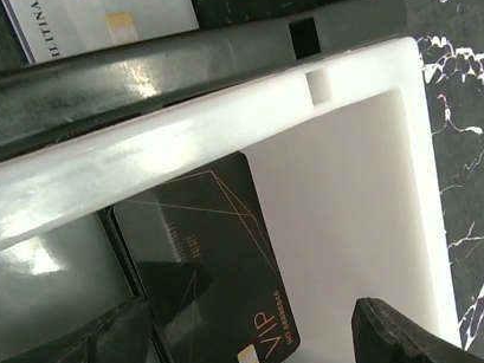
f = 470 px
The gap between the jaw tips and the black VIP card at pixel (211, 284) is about 2 centimeters.
